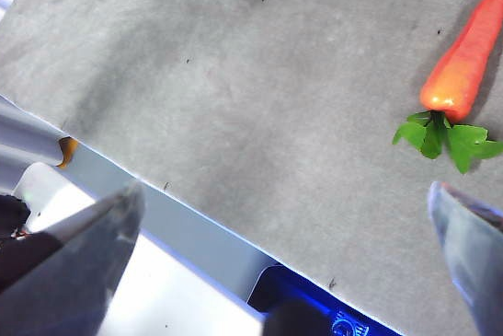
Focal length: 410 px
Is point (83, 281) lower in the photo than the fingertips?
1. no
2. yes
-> 2. yes
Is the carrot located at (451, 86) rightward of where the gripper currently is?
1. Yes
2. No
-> 1. Yes
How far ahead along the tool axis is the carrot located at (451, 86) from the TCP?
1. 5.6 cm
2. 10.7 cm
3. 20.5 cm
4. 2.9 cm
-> 3. 20.5 cm
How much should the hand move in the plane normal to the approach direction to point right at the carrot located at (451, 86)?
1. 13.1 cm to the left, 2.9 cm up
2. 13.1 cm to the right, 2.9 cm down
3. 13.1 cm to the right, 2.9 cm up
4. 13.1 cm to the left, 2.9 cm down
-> 2. 13.1 cm to the right, 2.9 cm down
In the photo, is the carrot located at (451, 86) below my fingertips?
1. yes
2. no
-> 2. no
